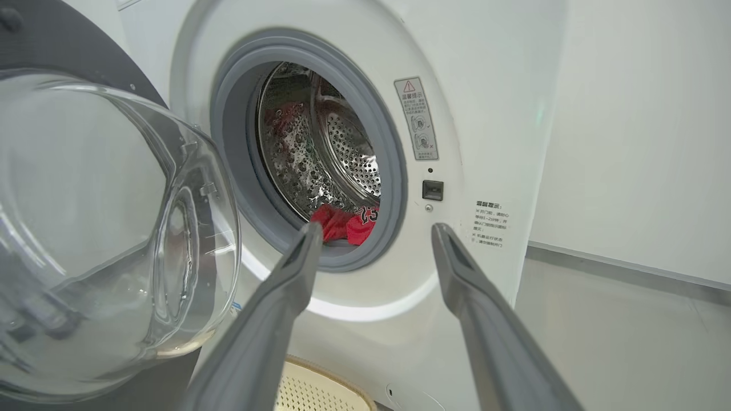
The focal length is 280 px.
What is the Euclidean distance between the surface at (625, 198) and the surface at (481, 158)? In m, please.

0.704 meters

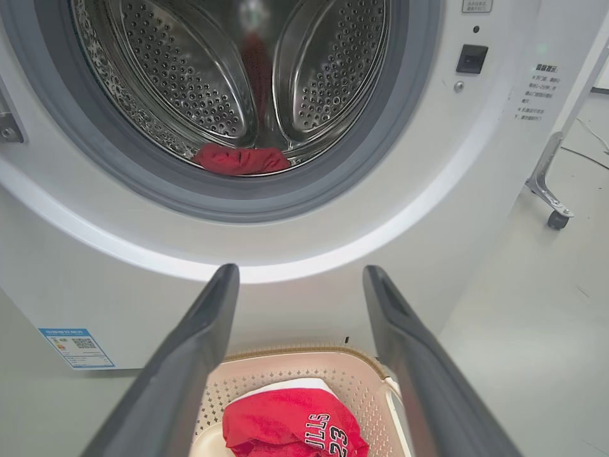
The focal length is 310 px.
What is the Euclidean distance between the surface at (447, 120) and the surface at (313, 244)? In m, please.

0.187 meters

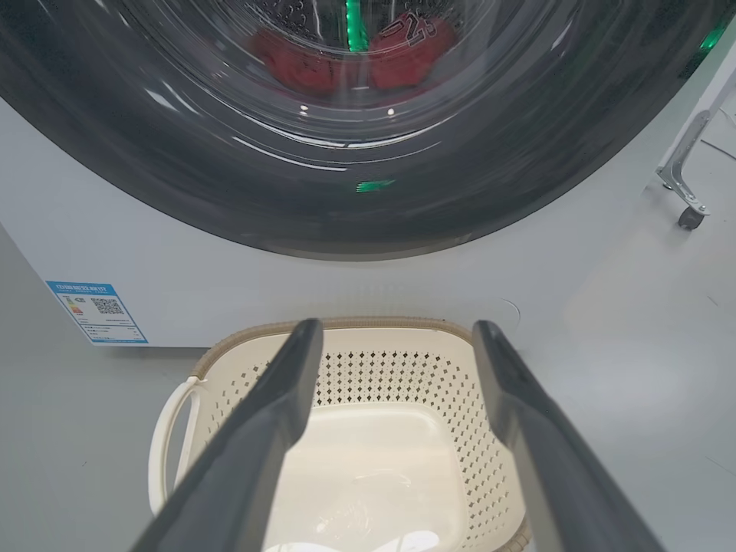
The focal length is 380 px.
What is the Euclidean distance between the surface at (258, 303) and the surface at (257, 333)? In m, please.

0.036 meters

